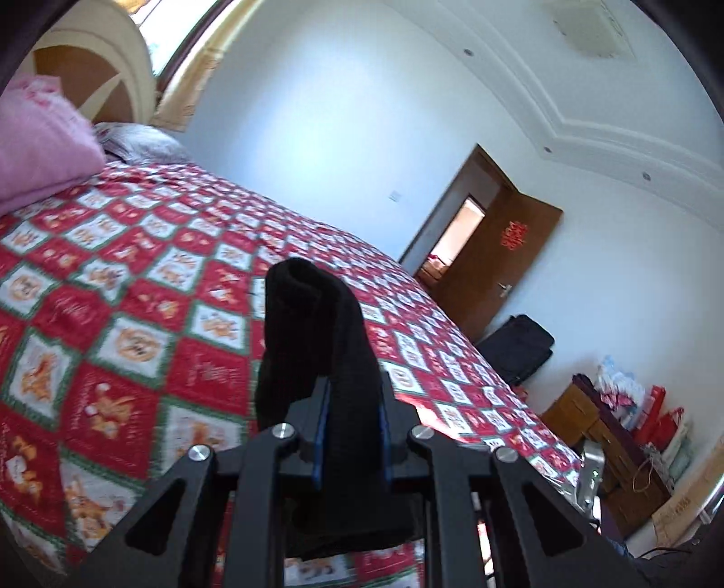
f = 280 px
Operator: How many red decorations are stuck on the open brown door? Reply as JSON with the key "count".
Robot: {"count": 1}
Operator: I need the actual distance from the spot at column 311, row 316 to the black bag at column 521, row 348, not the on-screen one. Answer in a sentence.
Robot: A straight line from the spot at column 311, row 316 to the black bag at column 521, row 348 would be 2.58 metres long.
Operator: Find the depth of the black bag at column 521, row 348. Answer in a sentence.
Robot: The black bag at column 521, row 348 lies at roughly 2.17 metres from the camera.
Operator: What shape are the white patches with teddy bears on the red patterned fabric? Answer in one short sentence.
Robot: The patches are square.
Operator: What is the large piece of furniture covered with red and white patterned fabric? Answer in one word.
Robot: Bed
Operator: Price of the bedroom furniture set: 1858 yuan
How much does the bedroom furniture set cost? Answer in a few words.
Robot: 1858 yuan
